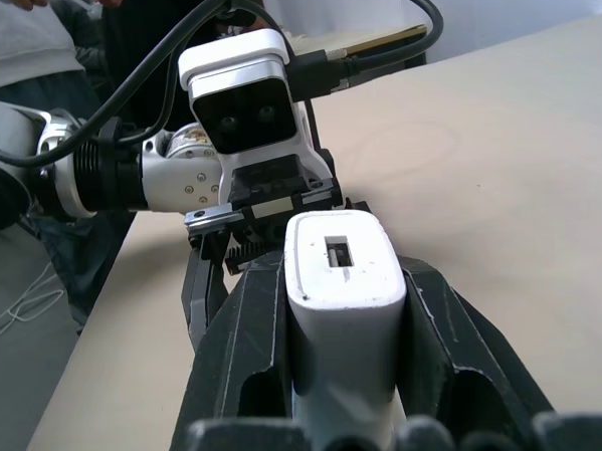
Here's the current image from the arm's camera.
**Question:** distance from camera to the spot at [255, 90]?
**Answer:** 0.162 m

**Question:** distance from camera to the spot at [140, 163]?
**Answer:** 0.268 m

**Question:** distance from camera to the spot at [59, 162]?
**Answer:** 0.255 m

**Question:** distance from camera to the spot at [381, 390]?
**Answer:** 0.078 m

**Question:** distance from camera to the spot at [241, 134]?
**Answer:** 0.177 m

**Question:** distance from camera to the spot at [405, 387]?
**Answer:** 0.073 m

